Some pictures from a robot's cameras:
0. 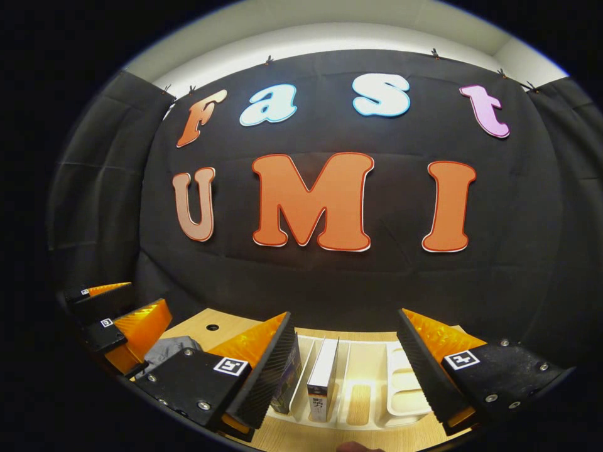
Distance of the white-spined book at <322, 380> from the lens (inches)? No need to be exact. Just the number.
8
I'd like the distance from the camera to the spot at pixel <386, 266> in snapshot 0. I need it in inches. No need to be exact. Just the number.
22
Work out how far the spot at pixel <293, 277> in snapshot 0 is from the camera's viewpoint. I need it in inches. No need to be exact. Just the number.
26
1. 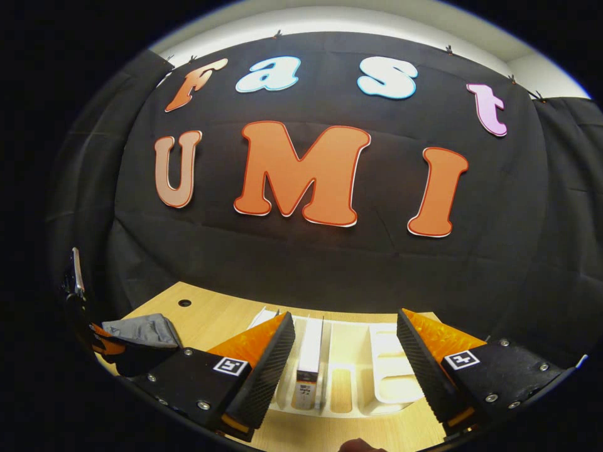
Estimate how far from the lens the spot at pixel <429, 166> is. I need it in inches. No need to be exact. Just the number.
18
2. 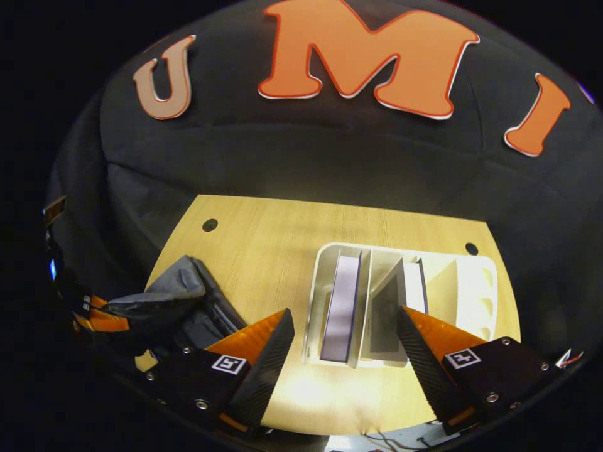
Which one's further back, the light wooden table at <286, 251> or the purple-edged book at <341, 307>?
light wooden table
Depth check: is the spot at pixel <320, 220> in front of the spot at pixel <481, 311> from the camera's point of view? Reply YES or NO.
NO
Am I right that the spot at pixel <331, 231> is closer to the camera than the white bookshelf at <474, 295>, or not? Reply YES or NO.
NO
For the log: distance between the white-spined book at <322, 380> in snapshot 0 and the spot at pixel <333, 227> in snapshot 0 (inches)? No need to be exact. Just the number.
17
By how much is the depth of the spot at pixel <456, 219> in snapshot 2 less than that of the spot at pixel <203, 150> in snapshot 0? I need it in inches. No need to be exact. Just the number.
4
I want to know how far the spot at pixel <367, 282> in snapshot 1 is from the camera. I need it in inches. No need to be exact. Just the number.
24
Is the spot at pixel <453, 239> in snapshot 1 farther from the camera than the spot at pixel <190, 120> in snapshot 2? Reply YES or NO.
YES
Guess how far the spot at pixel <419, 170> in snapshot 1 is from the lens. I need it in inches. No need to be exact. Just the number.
19
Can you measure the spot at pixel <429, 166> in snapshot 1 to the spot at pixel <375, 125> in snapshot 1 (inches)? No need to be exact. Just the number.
8
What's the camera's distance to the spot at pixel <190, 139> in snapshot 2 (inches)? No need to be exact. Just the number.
17
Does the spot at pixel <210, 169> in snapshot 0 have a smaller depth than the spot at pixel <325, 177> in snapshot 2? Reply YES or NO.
NO
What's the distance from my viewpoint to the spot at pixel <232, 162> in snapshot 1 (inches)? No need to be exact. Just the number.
22
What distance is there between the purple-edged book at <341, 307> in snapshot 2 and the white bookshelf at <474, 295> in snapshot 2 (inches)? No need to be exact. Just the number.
10
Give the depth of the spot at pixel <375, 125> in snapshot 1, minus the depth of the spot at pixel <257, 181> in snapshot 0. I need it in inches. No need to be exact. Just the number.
-6
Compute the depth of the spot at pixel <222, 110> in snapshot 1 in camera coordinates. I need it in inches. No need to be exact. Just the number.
20
